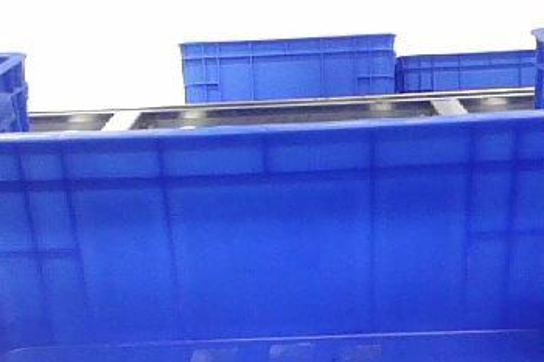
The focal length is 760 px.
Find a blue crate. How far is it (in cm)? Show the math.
Location: (353, 64)
Edge pixels: (183, 73), (394, 63)
Size in pixels = √((394 − 183)² + (73 − 63)²) = 211 px
Physical size ≈ 42.7 cm
Depth = focal length × physical size / size in pixels = 760 × 42.7 / 211 = 153.8 cm
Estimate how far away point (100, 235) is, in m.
0.526
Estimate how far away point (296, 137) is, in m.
0.498
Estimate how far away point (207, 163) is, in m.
0.505
